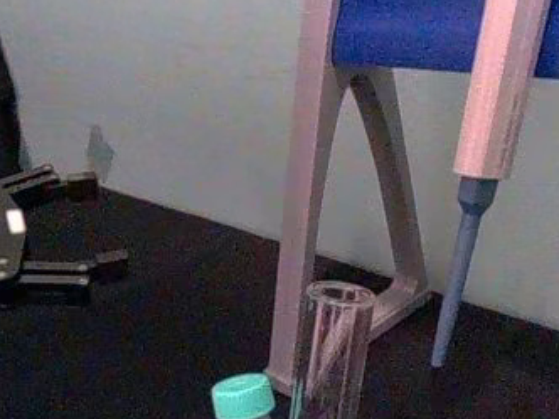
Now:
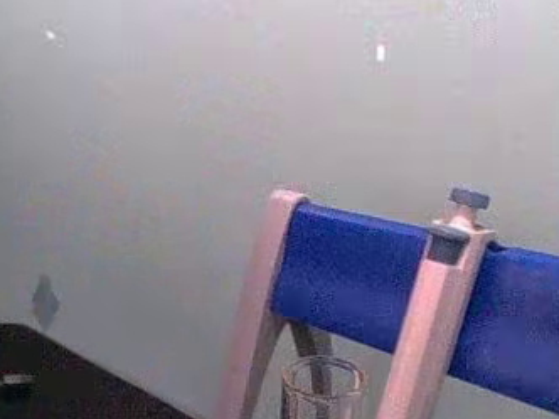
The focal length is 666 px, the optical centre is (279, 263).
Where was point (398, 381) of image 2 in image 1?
[482, 80]
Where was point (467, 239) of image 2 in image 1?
out of view
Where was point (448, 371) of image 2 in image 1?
[536, 67]
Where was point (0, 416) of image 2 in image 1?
[72, 254]
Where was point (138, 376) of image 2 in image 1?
[201, 208]
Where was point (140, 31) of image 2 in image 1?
out of view
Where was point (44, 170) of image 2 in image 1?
[76, 12]
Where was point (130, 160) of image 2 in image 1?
out of view
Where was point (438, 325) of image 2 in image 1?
[523, 9]
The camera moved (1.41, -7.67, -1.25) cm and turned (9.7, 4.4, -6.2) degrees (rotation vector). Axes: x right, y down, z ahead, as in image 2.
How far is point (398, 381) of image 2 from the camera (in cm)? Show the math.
Same point in image 1: (482, 80)
Lens distortion: small
Without the rotation = (482, 80) rotated by (-9.7, -4.4, 6.2) degrees = (434, 218)
Disparity in y = 218 - 381 = -163 px
Pixels from centre = 218 - 263 = -45 px
Depth = (focal length × move down - pixels from centre × move ahead) / disparity = (666 × (-7.67) - (-45) × (-1.25)) / (-163) = (-5108.22 - 56.25) / (-163) = -5164.47 / (-163) = 31.7 cm
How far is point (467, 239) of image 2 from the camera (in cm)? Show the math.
Same point in image 1: out of view, so can't triangulate
Depth by eye ≈ 30.3 cm
